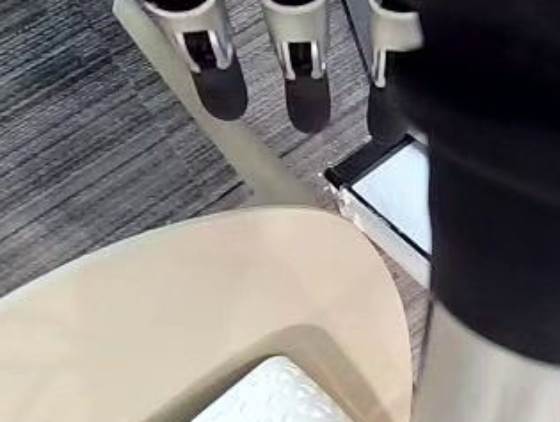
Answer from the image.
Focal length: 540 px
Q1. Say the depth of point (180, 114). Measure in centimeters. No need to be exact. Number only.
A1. 63

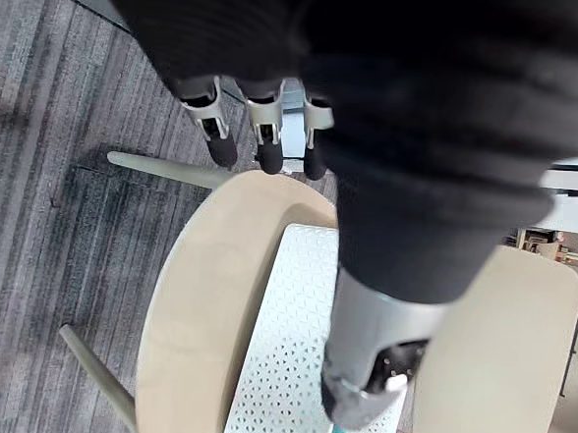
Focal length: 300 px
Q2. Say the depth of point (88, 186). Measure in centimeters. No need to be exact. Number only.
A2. 55

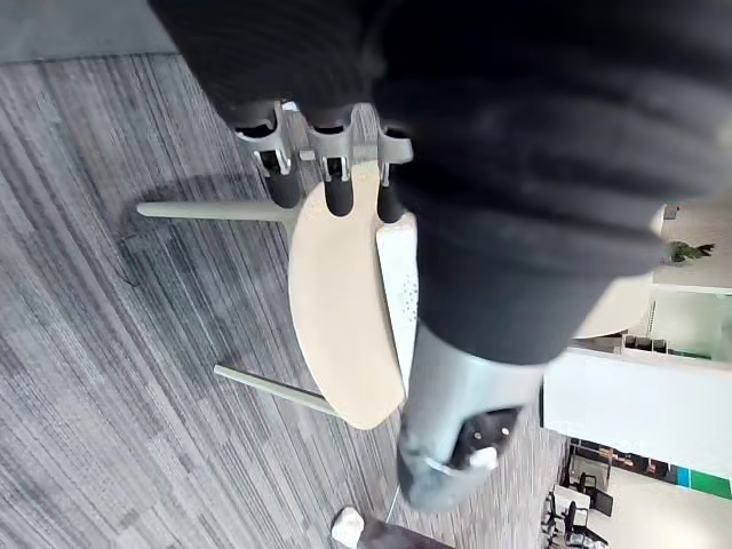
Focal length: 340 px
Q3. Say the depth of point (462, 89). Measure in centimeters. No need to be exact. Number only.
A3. 5

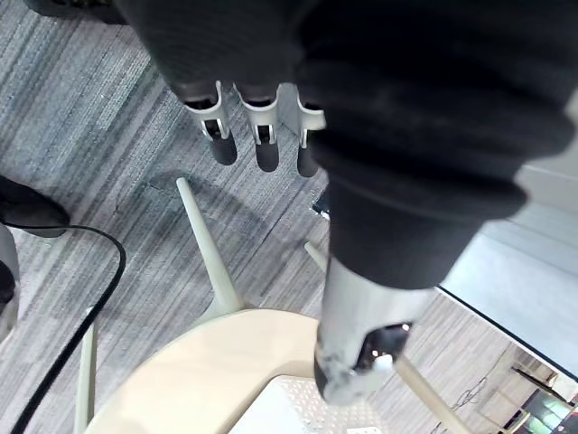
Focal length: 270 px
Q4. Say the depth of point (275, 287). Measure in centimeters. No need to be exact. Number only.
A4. 77

